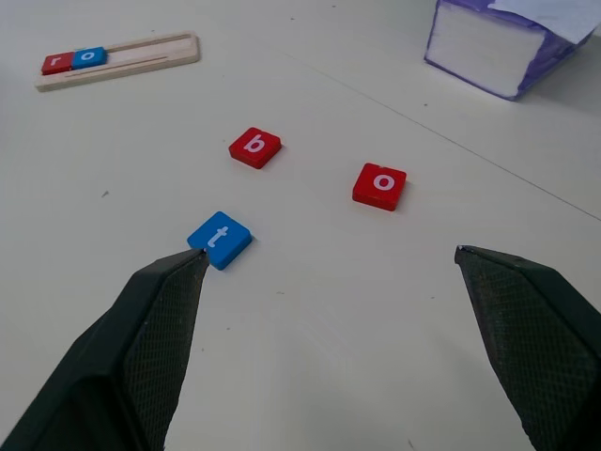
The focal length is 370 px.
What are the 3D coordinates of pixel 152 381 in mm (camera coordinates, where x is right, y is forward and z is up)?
(-26, 66, -28)

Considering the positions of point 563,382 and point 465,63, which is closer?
point 563,382

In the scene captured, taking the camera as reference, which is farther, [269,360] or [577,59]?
[577,59]

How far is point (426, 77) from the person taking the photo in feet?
1.117

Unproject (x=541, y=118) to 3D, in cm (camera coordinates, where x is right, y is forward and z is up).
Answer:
(20.3, 30.2, 8.8)

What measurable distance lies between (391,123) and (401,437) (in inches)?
9.20

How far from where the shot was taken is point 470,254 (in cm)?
9.8

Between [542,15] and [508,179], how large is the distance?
12.0 cm

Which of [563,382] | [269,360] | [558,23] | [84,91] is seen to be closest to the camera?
[563,382]

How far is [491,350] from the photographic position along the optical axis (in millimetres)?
86

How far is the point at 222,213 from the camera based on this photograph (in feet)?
0.817

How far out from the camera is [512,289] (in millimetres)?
78

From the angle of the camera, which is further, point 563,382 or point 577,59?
point 577,59

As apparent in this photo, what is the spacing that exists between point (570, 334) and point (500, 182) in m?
0.229

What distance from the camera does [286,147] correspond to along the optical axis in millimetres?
295

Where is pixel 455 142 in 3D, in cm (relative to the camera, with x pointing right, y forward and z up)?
(12.6, 28.9, 6.5)

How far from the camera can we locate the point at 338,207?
0.255 meters

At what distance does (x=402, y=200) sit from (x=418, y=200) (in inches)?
0.43

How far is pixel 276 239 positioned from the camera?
242mm

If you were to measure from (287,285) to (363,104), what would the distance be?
185mm

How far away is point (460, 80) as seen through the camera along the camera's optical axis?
33.4 centimetres

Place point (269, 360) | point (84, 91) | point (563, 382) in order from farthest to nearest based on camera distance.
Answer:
point (84, 91)
point (269, 360)
point (563, 382)

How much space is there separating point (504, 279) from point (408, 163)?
0.676 feet
